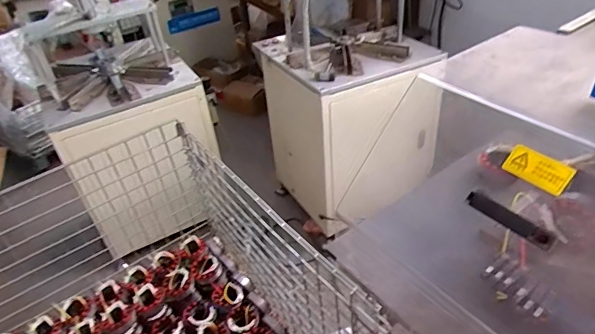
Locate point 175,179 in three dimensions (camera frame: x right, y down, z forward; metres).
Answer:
(-0.362, 0.036, 1.264)

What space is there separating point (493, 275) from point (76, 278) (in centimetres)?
109.9

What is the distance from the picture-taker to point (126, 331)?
1.184 metres

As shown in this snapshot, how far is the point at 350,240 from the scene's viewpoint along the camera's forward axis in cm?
114.4

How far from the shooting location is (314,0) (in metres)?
1.883

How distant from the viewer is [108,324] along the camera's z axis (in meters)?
1.181

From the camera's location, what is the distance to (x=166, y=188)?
126.0 centimetres

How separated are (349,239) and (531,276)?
51.8 centimetres

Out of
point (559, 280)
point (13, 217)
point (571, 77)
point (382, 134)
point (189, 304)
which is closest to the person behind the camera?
point (571, 77)

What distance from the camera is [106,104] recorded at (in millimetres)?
1584

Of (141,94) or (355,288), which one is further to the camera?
(141,94)

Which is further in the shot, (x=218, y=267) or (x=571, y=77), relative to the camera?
(x=218, y=267)

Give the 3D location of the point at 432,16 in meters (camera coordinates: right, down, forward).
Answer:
(0.621, -0.692, 1.964)

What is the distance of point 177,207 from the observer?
131.2 cm

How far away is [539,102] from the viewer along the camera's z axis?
57.7cm

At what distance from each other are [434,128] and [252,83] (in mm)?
1461

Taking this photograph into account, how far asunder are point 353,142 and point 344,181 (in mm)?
168

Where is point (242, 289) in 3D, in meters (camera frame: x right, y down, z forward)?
(-0.168, 0.371, 1.299)

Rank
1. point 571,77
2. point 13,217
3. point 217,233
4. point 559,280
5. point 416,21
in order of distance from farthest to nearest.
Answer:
1. point 416,21
2. point 217,233
3. point 13,217
4. point 559,280
5. point 571,77

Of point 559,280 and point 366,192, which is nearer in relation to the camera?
point 559,280

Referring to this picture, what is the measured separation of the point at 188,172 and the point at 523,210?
35.33 inches

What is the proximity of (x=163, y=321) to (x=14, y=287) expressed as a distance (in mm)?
402

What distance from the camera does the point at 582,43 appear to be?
69.7 cm
